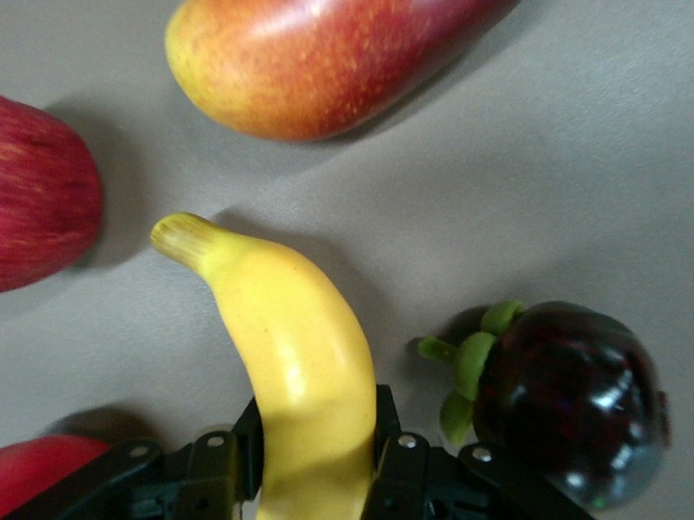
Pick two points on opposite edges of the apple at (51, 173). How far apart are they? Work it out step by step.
Actual size ≈ 5.5 cm
Opposite edges: (51, 116), (51, 274)
Apparent size = 274 − 116 = 158 px
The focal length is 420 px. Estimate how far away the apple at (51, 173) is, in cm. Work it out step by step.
Depth = focal length × actual size / apparent size = 420 × 5.5 / 158 = 14.6 cm
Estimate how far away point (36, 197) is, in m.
0.13
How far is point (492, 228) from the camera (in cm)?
16.2
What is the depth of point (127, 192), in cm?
17.4
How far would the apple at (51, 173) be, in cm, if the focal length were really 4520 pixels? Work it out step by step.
Depth = focal length × actual size / apparent size = 4520 × 5.5 / 158 = 157.3 cm
